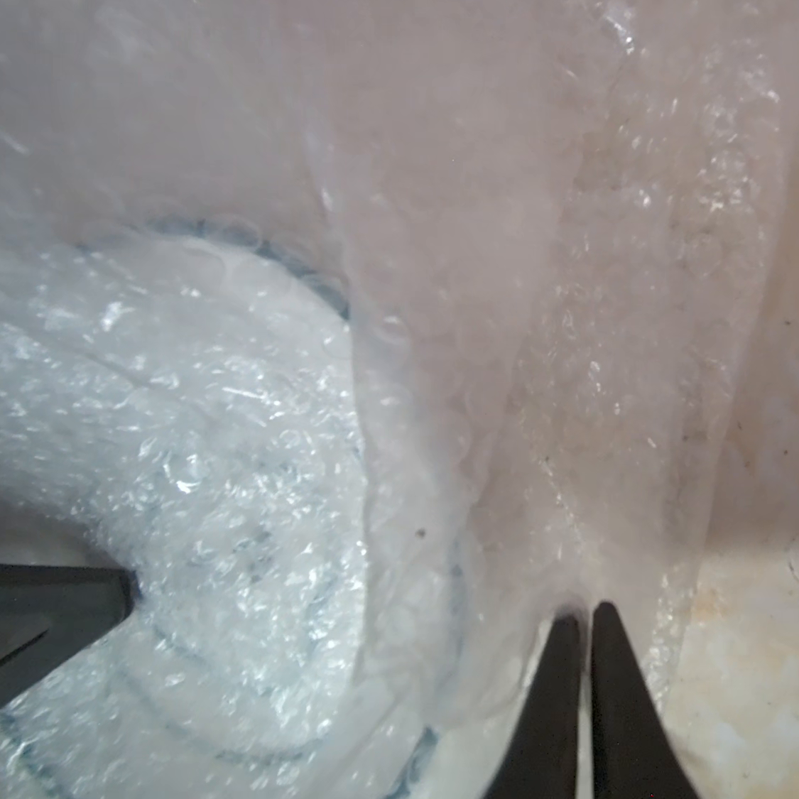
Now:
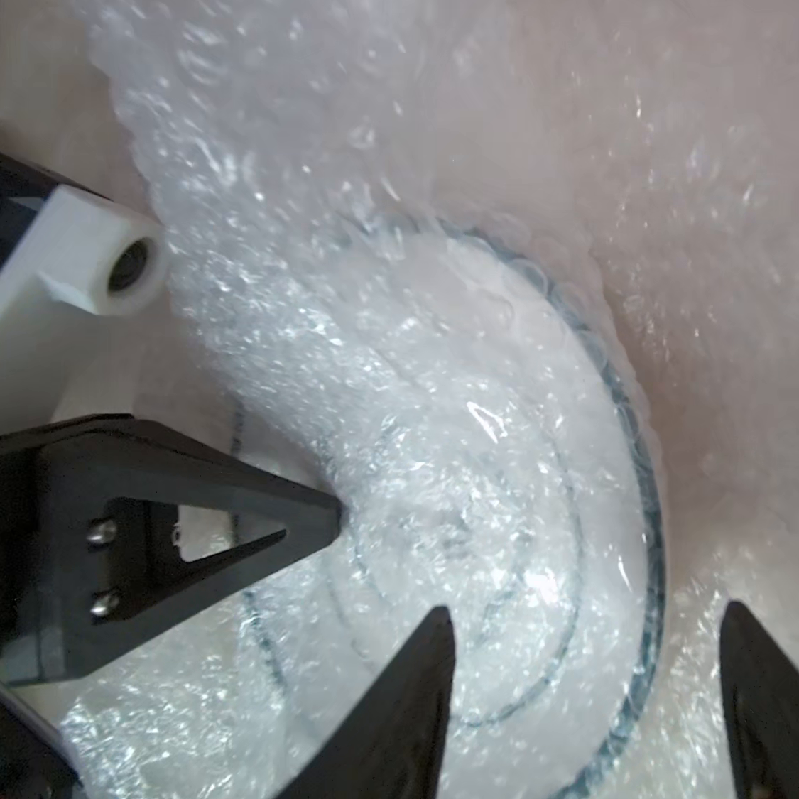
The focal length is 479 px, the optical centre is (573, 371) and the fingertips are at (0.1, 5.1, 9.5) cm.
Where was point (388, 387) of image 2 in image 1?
[127, 401]
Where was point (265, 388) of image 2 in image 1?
out of view
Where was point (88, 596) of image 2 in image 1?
out of view
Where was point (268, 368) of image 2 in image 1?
out of view
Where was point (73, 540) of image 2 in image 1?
out of view
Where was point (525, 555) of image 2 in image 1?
[335, 539]
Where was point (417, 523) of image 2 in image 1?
[207, 550]
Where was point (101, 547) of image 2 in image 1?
out of view
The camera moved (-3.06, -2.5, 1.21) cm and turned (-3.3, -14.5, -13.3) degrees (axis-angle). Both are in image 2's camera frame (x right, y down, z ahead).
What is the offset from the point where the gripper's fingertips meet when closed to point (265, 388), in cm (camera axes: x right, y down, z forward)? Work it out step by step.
Match in image 1: out of view, so can't triangulate
Depth ≈ 18.9 cm
Right of the camera = (x − centre x) × depth ÷ focal length = (265 − 573) × 18.9 ÷ 479 = -12.2 cm
Down from the camera = (y − centre y) × depth ÷ focal length = (388 − 371) × 18.9 ÷ 479 = 0.7 cm
Offset = (right, down, depth) − fingertips = (-12.2, 0.7, 18.9) − (0.1, 5.1, 9.5) = (-12.3, -4.4, 9.4) cm
Between the fingers? no
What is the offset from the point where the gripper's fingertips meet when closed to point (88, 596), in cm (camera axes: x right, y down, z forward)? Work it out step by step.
Match in image 1: out of view, so can't triangulate
Depth ≈ 14.5 cm
Right of the camera ≈ -14.8 cm
Down from the camera ≈ 6.4 cm
Offset = (right, down, depth) − fingertips = (-14.8, 6.4, 14.5) − (0.1, 5.1, 9.5) = (-14.9, 1.3, 5.0) cm
Between the fingers? no
